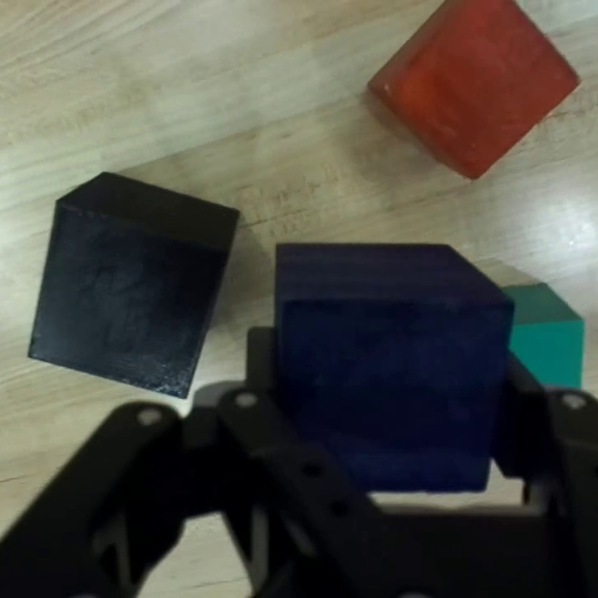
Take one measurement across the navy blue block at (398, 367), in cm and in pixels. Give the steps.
Real size ≈ 5.1 cm
Edges: (275, 366), (504, 369)
Size in pixels = √((504 - 275)² + (369 - 366)²) = 229 px
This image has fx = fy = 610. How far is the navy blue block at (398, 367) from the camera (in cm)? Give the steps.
Distance = focal length · real size / size in pixels = 610 · 5.1 / 229 = 13.6 cm
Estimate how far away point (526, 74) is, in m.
0.203
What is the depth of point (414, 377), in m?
0.136
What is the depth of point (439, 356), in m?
0.135
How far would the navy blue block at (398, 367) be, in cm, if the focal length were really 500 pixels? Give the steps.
Distance = focal length · real size / size in pixels = 500 · 5.1 / 229 = 11.1 cm
